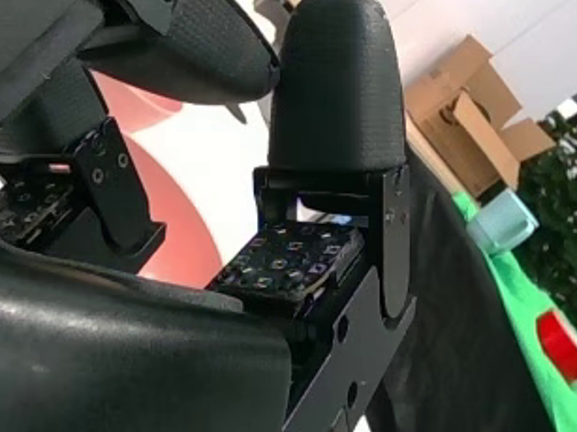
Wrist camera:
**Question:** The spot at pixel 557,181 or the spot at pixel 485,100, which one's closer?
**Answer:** Measured from the camera, the closer of the spot at pixel 485,100 and the spot at pixel 557,181 is the spot at pixel 485,100.

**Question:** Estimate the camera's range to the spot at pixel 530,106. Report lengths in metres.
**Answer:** The picture puts the spot at pixel 530,106 at a depth of 2.67 m.

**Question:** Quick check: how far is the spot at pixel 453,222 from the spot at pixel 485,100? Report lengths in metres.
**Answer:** The 3D distance between the spot at pixel 453,222 and the spot at pixel 485,100 comes to 1.40 m.

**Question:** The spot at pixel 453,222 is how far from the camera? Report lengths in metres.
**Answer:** The z-distance from the camera to the spot at pixel 453,222 is 1.18 m.

